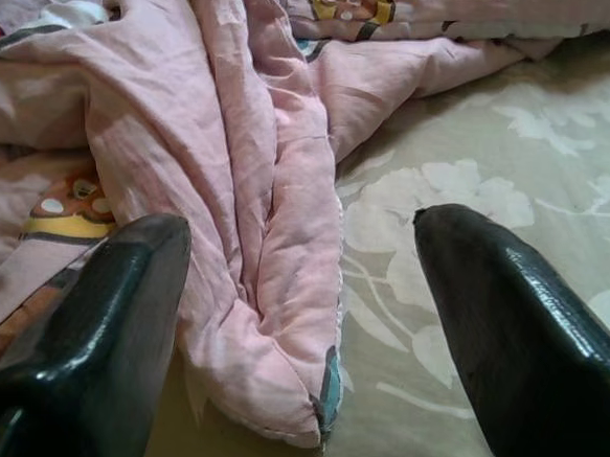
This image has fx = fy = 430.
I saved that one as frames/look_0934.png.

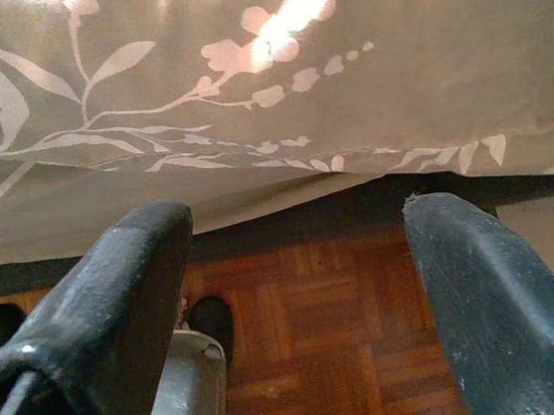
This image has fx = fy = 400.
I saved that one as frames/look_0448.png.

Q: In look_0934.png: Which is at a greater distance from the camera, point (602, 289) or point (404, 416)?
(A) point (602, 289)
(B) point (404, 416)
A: A
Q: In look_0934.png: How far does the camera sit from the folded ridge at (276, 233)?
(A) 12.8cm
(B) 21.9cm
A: B
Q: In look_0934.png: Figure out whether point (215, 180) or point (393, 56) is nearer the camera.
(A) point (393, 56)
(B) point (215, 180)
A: B
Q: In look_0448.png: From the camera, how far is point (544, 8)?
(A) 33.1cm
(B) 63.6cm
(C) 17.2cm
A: C
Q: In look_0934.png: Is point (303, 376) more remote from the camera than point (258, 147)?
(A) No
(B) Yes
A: A
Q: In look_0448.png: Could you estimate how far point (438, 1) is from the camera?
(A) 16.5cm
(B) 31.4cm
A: A
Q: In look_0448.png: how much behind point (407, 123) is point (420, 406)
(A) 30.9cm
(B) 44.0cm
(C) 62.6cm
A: C
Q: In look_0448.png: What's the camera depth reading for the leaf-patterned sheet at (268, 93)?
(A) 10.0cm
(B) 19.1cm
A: B
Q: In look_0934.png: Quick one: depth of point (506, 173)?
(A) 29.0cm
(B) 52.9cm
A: A
